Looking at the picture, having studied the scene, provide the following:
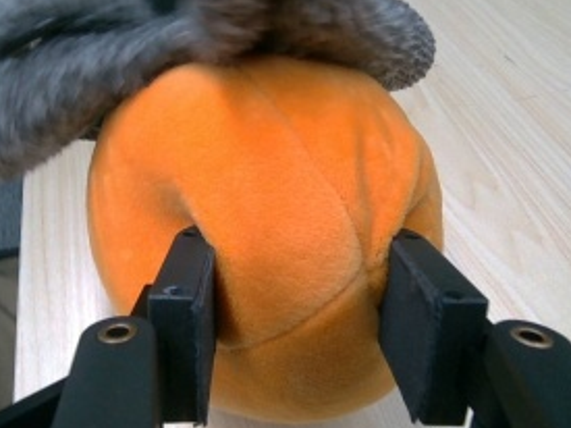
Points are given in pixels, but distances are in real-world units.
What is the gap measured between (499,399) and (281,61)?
76 mm

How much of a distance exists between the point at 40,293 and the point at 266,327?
158 millimetres

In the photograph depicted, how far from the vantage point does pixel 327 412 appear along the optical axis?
9.5 cm

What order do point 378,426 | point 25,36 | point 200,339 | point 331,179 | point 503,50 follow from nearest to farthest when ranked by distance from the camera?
1. point 200,339
2. point 331,179
3. point 25,36
4. point 378,426
5. point 503,50

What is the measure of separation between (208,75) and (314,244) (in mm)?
41

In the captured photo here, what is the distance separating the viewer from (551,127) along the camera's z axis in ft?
0.995

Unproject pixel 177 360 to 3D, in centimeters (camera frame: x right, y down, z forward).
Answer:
(-1.7, 2.3, 7.1)

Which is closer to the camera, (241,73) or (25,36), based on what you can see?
(241,73)

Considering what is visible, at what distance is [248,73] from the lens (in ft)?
0.314

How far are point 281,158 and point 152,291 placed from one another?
0.037 m

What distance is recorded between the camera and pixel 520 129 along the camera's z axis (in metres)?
0.300

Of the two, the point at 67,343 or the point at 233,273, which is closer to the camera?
the point at 233,273

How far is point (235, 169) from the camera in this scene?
0.089 meters

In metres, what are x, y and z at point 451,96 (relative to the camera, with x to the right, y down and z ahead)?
(0.112, -0.080, 0.318)

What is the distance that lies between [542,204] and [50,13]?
10.07 inches

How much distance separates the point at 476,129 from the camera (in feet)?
0.976

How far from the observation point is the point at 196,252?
0.084m

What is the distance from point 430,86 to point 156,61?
0.268m

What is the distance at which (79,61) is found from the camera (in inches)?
3.86

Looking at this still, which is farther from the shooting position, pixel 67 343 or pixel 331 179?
pixel 67 343

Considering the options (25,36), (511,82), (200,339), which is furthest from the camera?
(511,82)

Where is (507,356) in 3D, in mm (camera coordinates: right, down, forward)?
(31, 20, 64)

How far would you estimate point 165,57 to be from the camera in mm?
94
